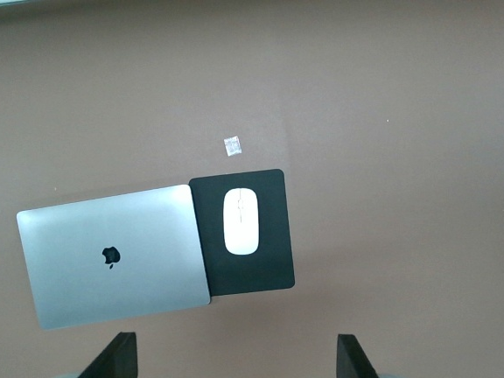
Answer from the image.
(1) Moving the mouse only sideways to close the gap with the laptop, does it go right or left?
Solution: Left.
(2) Would denying that the mouse is to the left of the laptop be a mistake?
Solution: No.
